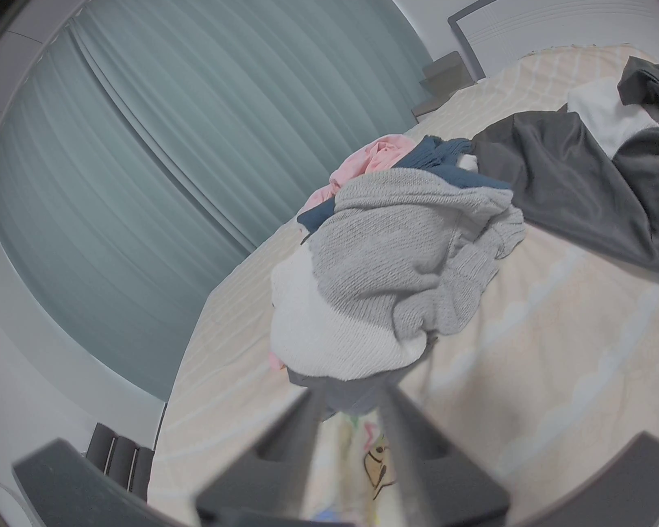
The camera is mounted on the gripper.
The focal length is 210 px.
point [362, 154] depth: 292 millimetres
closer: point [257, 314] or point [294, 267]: point [294, 267]
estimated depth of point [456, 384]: 117 millimetres
